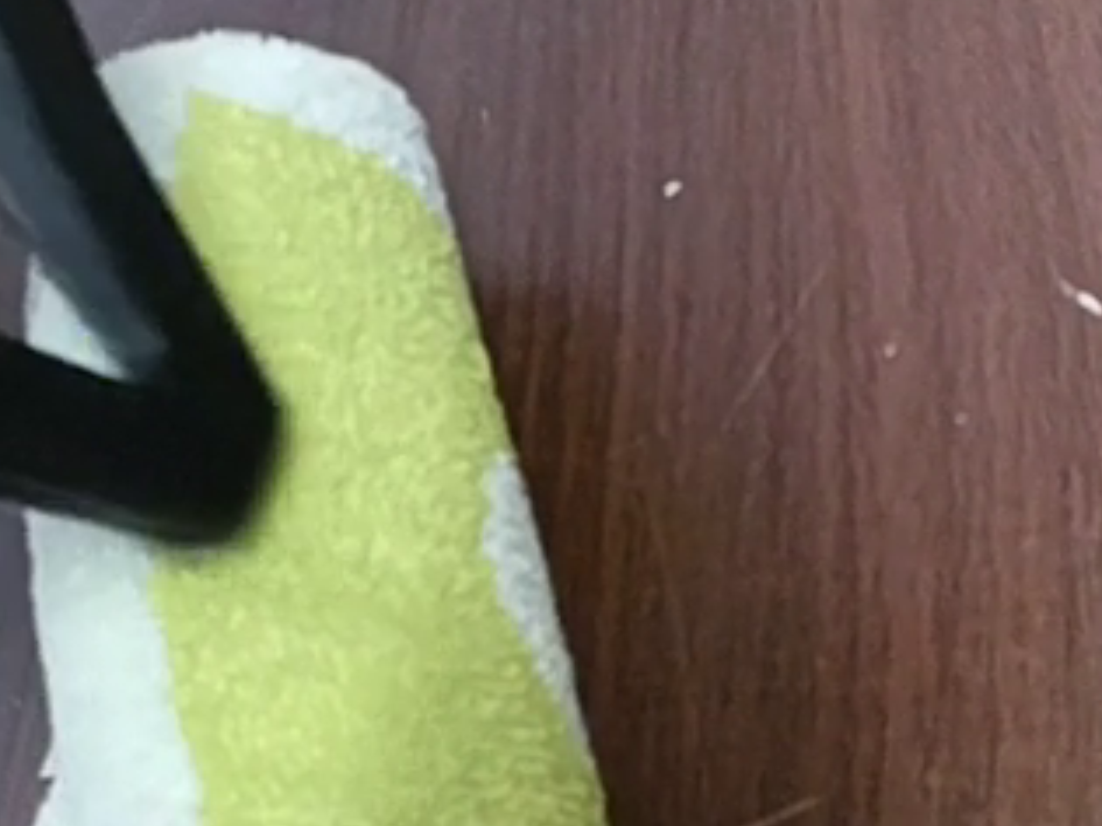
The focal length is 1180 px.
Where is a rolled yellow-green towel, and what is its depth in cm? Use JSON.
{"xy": [355, 796], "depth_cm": 8.5}
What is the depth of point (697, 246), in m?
0.141
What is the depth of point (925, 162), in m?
0.125
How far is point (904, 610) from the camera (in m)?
0.110
